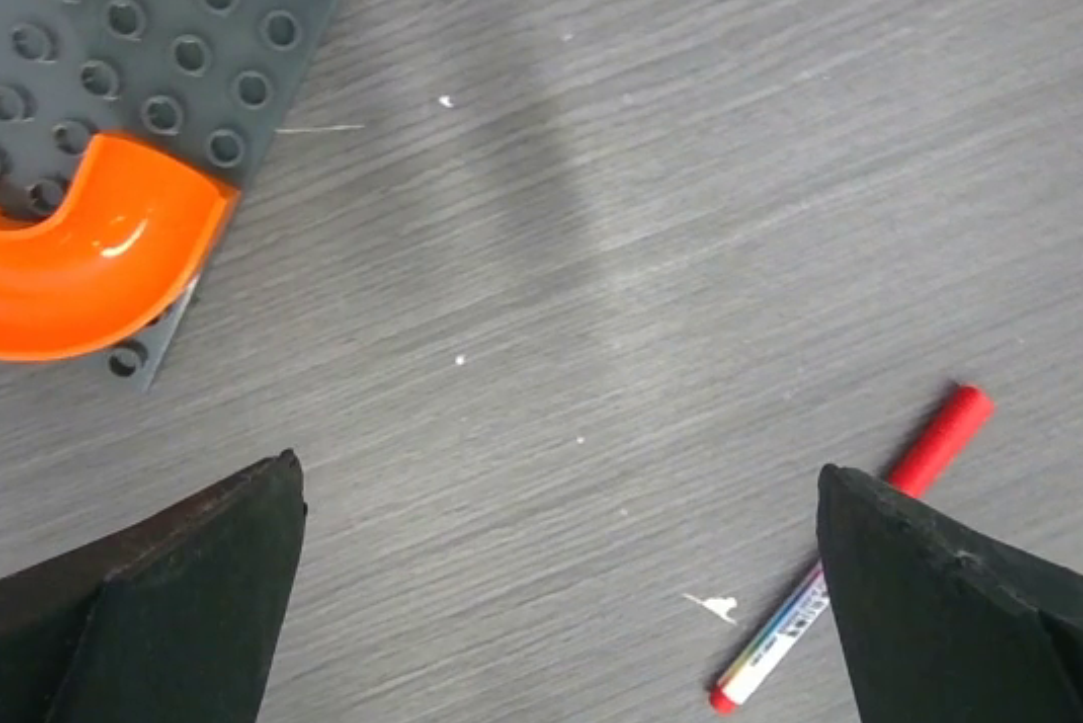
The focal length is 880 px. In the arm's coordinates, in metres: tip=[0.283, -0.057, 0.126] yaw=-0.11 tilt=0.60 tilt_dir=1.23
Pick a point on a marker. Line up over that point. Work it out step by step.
Marker: at (962, 414)
Spot straight below the gripper: (503, 324)
Error right in the image ≈ 0.148 m
Error up in the image ≈ -0.034 m
Image right, in the arm's axes = (cos(yaw), sin(yaw)) = (cos(-0.11), sin(-0.11)) = (0.994, -0.110)
Image up, in the arm's axes = (-sin(yaw), cos(yaw)) = (0.110, 0.994)
Move = error right × image right + error up × image up = 0.148 × (0.994, -0.110) + (-0.034) × (0.110, 0.994) = (0.143, -0.050) m
Target = tip + move = (0.283, -0.057) + (0.143, -0.050) = (0.426, -0.107) m
Length of the move = √(0.143² + (-0.050)²) = 0.151 m
Lined up already (within 0.02 m)? 0.151 ≥ 0.02, so no
